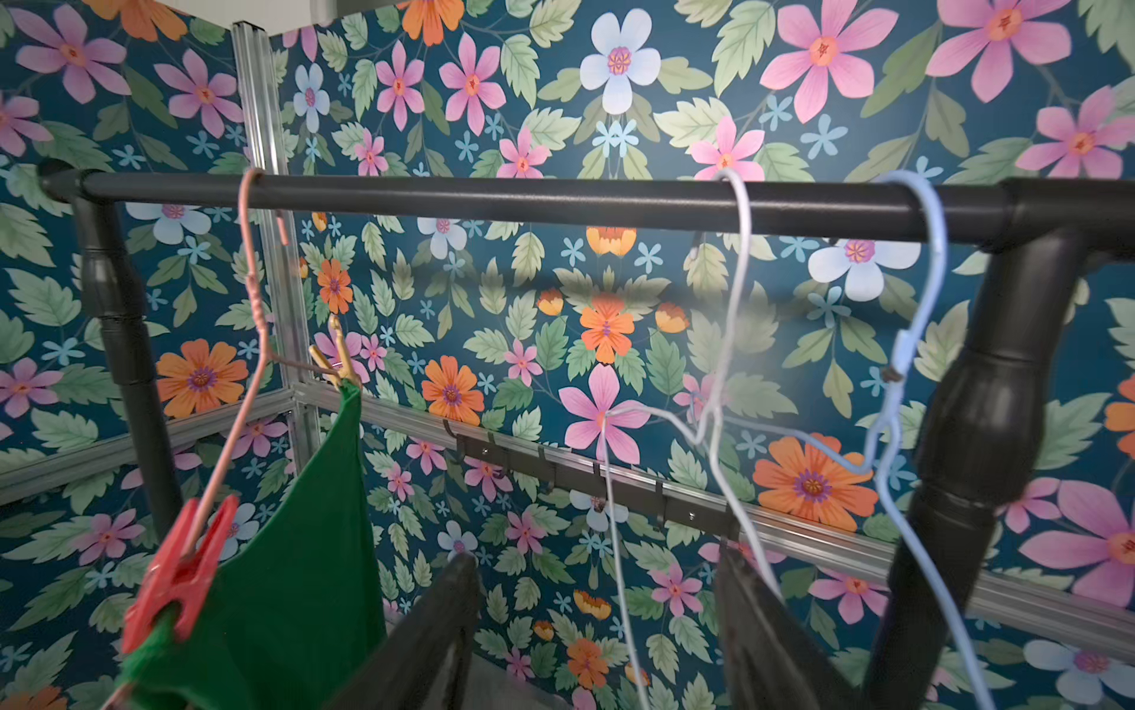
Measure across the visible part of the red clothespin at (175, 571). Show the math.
Physical size ≈ 2.2 cm
Endpoints: (153, 560), (208, 589)
Apparent size = √((208 - 153)² + (589 - 560)²) = 62 px
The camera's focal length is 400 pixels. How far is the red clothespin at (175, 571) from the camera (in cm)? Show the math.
Depth = focal length · physical size / apparent size = 400 · 2.2 / 62 = 14.2 cm
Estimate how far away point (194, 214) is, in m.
0.589
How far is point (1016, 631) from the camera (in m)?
0.377
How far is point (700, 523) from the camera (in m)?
0.465
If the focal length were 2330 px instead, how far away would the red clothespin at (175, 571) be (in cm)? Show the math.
Depth = focal length · physical size / apparent size = 2330 · 2.2 / 62 = 82.7 cm
